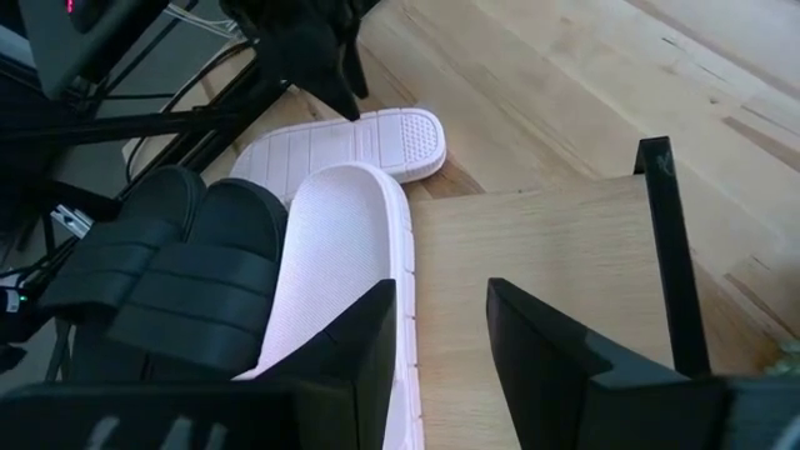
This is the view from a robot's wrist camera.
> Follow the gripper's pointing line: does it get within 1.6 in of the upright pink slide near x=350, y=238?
Nope.
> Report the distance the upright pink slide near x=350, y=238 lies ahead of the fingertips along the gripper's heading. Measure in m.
Something like 0.117 m.
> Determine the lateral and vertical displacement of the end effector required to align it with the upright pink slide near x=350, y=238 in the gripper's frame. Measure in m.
You'd move 0.043 m to the left and 0.032 m down.
